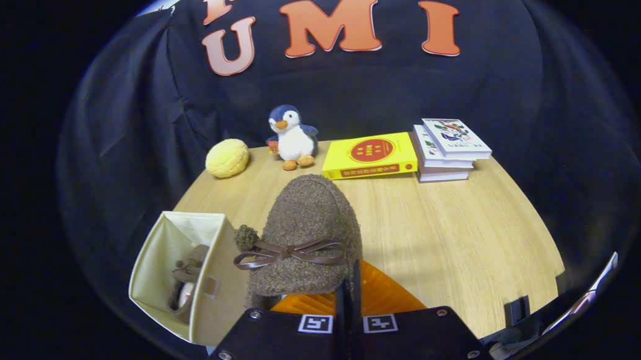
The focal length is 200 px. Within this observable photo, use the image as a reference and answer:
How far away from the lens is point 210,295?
0.196 m

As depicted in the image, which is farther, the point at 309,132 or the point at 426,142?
the point at 309,132

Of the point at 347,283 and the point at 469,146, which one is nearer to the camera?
the point at 347,283

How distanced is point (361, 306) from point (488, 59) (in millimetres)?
920

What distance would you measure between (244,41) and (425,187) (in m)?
0.942

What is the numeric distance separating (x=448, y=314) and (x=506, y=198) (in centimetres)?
52.3

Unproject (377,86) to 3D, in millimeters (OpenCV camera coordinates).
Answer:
(199, -400, 657)

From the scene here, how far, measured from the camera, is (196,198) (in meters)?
0.622

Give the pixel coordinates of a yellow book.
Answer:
(371, 156)

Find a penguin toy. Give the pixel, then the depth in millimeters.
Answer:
(292, 135), 627 millimeters

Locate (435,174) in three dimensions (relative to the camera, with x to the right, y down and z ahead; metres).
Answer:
(0.297, -0.016, 0.468)

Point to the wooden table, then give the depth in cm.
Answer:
[453,233], 34.3 cm

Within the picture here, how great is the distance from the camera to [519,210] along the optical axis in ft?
1.037

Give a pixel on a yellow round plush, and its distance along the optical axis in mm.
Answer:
(227,158), 640 mm

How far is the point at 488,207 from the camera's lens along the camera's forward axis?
360 millimetres

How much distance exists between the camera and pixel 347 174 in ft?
1.789

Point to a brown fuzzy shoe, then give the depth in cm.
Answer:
[307,221], 14.3 cm

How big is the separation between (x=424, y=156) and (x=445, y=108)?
0.352 metres

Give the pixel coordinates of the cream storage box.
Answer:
(153,258)

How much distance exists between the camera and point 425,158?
0.467m

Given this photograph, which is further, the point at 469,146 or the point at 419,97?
the point at 419,97

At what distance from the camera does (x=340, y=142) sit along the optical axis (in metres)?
0.665

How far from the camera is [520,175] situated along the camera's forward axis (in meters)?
0.673
